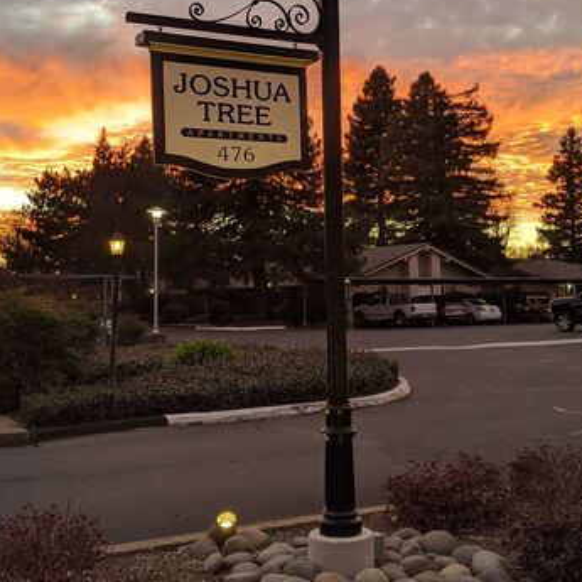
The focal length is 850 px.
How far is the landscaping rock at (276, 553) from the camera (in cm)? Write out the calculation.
Edges: (256, 560), (292, 546)
True size: about 22.6 cm
Apparent size = sqrt((292 - 256)^2 + (560 - 546)^2) = 39 px
Depth = focal length * true size / apparent size = 850 * 22.6 / 39 = 492.6 cm
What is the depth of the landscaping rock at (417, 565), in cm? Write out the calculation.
Edges: (403, 569), (431, 560)
True size: about 17.2 cm
Apparent size = sqrt((431 - 403)^2 + (569 - 560)^2) = 29 px
Depth = focal length * true size / apparent size = 850 * 17.2 / 29 = 504.1 cm
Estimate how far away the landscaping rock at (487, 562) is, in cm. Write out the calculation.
Edges: (470, 566), (505, 566)
True size: about 19.9 cm
Apparent size = 505 - 470 = 35 px
Depth = focal length * true size / apparent size = 850 * 19.9 / 35 = 483.3 cm
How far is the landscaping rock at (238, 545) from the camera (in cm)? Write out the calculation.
Edges: (222, 547), (254, 543)
True size: about 20.5 cm
Apparent size = sqrt((254 - 222)^2 + (547 - 543)^2) = 32 px
Depth = focal length * true size / apparent size = 850 * 20.5 / 32 = 544.5 cm
